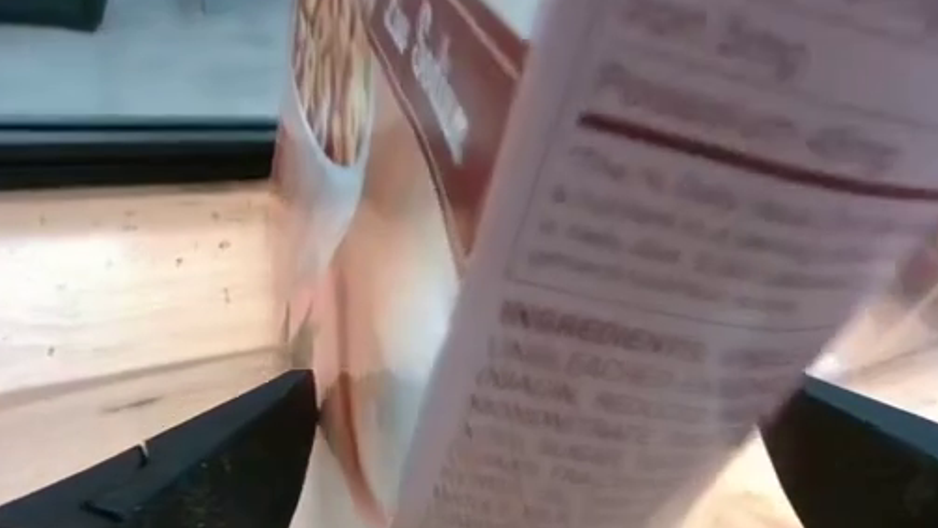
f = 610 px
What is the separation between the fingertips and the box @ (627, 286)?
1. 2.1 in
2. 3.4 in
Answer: 1
